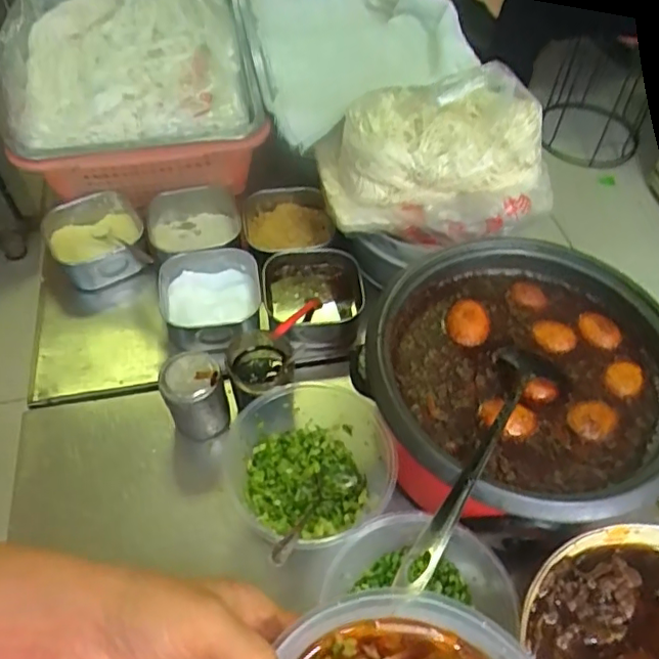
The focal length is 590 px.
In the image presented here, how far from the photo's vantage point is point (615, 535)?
1.463 ft

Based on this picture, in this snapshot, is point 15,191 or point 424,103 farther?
point 15,191

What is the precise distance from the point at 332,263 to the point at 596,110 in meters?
1.82

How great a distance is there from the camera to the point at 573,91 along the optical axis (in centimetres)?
206.0

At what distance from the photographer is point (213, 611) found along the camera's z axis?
267 millimetres

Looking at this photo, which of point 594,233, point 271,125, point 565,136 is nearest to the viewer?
point 271,125

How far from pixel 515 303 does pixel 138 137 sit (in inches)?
17.52

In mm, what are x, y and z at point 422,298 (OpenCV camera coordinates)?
(86, -29, 549)

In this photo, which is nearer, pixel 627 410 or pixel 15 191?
pixel 627 410

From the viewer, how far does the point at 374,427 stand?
1.679 feet

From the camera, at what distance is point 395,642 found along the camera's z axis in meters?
0.30

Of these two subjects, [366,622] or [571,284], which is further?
[571,284]

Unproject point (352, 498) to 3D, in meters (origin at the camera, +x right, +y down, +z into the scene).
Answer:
(0.020, 0.148, 0.520)

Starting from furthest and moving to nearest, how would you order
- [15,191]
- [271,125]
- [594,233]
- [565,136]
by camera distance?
[565,136]
[594,233]
[15,191]
[271,125]

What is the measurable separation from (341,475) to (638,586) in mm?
246

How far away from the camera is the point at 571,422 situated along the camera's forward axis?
0.47 metres

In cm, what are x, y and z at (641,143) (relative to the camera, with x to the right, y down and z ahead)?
(104.0, -62.0, 198.1)

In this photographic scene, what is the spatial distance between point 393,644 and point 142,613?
0.404 ft

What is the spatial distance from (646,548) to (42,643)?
1.342ft

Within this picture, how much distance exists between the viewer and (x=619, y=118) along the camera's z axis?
196.4 cm

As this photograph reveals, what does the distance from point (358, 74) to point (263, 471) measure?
751mm

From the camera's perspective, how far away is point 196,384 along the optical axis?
524 mm

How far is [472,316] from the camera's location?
0.52 meters
